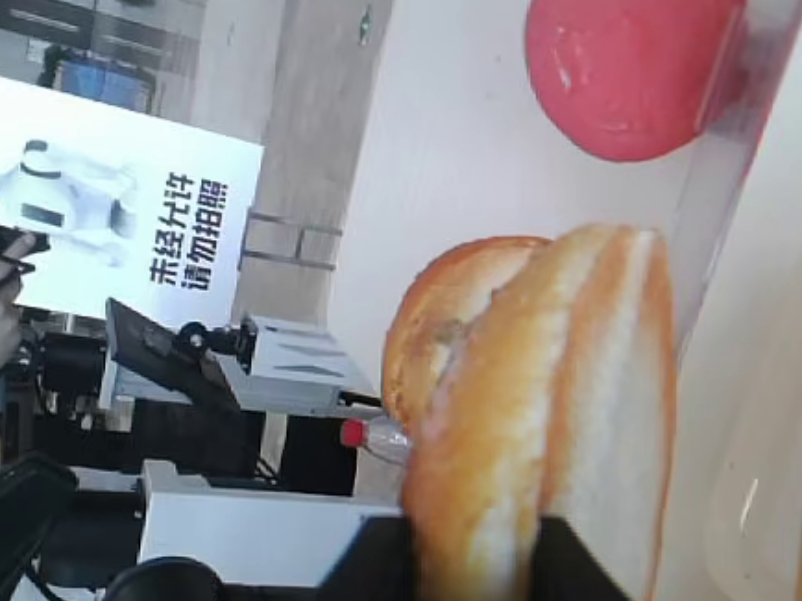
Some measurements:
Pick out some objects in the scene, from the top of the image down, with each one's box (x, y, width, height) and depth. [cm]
1. plastic bottle with red cap: [340, 416, 72, 50], 110.2 cm
2. red round object: [340, 420, 26, 28], 109.9 cm

